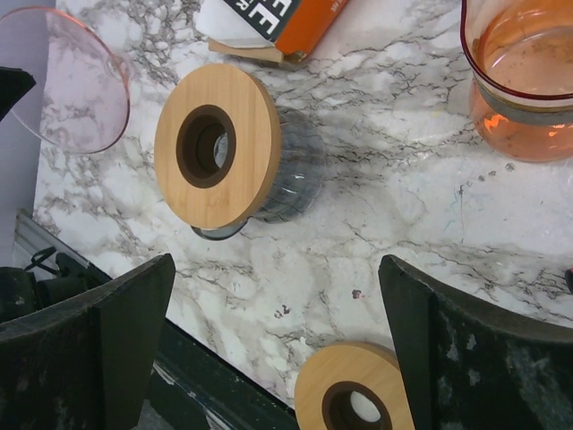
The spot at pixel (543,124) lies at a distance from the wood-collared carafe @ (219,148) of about 0.210 metres.
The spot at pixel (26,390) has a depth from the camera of 0.067 metres.
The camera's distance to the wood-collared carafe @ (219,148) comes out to 0.278 metres.
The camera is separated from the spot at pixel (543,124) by 0.168 metres.
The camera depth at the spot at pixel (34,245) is 0.668 metres.
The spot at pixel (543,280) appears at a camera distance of 0.235 metres.
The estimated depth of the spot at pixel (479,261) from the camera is 0.256 metres.
